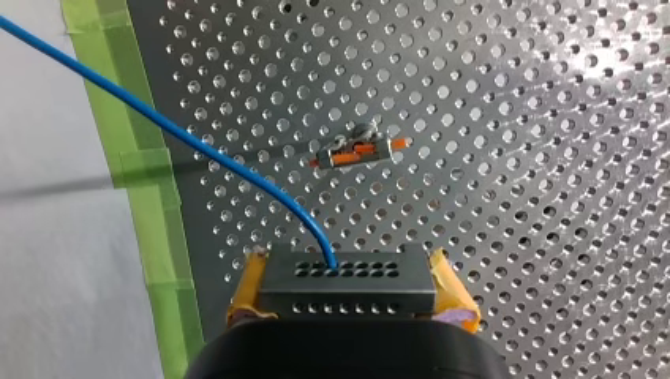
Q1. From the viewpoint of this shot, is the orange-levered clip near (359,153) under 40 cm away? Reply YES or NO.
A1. YES

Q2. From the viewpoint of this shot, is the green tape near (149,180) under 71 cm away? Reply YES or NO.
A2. YES

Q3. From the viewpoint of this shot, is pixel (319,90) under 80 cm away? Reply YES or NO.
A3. YES

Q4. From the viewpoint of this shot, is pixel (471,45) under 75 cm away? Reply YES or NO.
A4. YES

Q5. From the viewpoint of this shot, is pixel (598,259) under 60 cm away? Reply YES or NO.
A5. YES

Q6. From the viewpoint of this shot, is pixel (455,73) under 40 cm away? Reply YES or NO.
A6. YES

